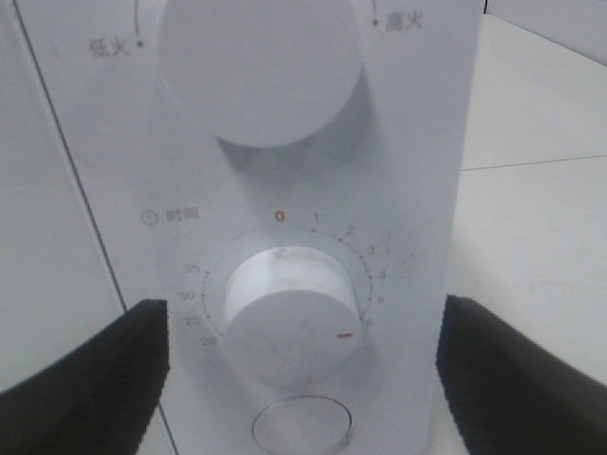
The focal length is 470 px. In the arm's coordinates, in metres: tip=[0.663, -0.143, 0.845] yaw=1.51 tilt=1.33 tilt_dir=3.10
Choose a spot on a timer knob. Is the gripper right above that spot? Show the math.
Timer knob: at (291, 319)
Going straight down, the gripper lands at: (303, 332)
Error right in the picture ~ -0.002 m
Error up in the picture ~ 0.001 m
Picture right, in the arm's axes = (cos(yaw), sin(yaw)) = (cos(1.51), sin(1.51)) = (0.061, 0.998)
Picture up, in the arm's axes = (-sin(yaw), cos(yaw)) = (-0.998, 0.061)
Move = error right * picture right + error up * picture up = -0.002 * (0.061, 0.998) + 0.001 * (-0.998, 0.061) = (-0.001, -0.002) m
Target = tip + move = (0.663, -0.143) + (-0.001, -0.002) = (0.662, -0.145) m
Length of the move = sqrt((-0.001)**2 + (-0.002)**2) = 0.002 m
Lined up (within 0.02 m)? 0.002 < 0.02, so yes
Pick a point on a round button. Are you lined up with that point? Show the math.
Round button: at (302, 426)
Going straight down, the gripper lands at: (303, 332)
Error right in the picture ~ -0.002 m
Error up in the picture ~ 0.014 m, ignoring height (the point only appears below the landing spot because of the viewpoint)
Picture right, in the arm's axes = (cos(yaw), sin(yaw)) = (cos(1.51), sin(1.51)) = (0.061, 0.998)
Picture up, in the arm's axes = (-sin(yaw), cos(yaw)) = (-0.998, 0.061)
Move = error right * picture right + error up * picture up = -0.002 * (0.061, 0.998) + 0.014 * (-0.998, 0.061) = (-0.014, -0.001) m
Target = tip + move = (0.663, -0.143) + (-0.014, -0.001) = (0.649, -0.144) m
Length of the move = sqrt((-0.014)**2 + (-0.001)**2) = 0.014 m
Lined up (within 0.02 m)? 0.014 < 0.02, so yes
